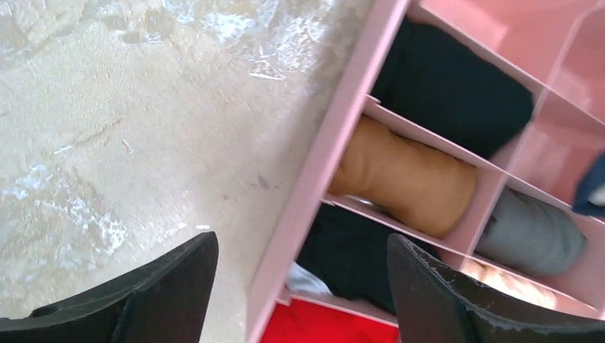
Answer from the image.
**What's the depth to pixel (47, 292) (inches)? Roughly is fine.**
Approximately 9 inches

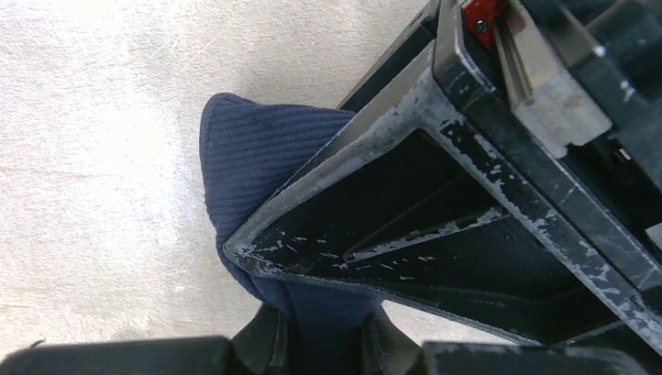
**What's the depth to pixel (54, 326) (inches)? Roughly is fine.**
Approximately 6 inches

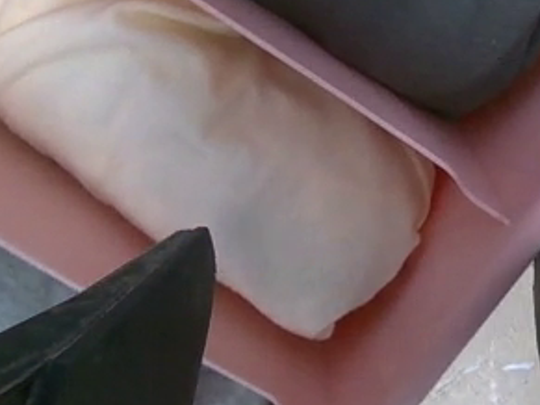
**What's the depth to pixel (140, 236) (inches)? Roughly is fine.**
Approximately 7 inches

